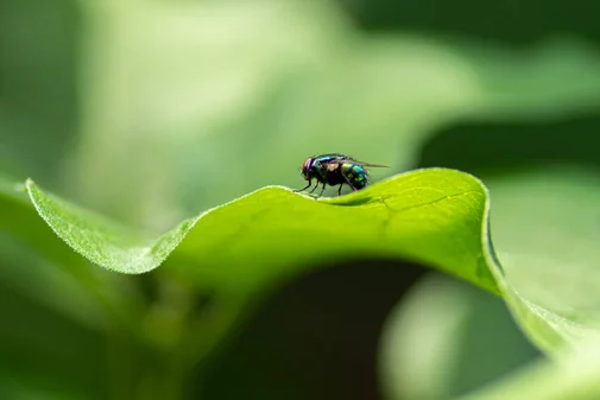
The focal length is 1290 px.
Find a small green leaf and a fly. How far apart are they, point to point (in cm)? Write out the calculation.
Small green leaf: at (298, 233), depth ≈ 13.8 cm
Fly: at (335, 172), depth ≈ 15.9 cm
Gap in the image plane ≈ 0.8 cm
Depth gap = 15.9 − 13.8 = 2.1 cm
Total distance = √(gap in the image plane² + depth gap²) = √(0.8² + 2.1²) = 2.2 cm
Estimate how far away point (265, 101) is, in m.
0.188
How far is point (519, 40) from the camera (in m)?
0.210
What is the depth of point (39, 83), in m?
0.206
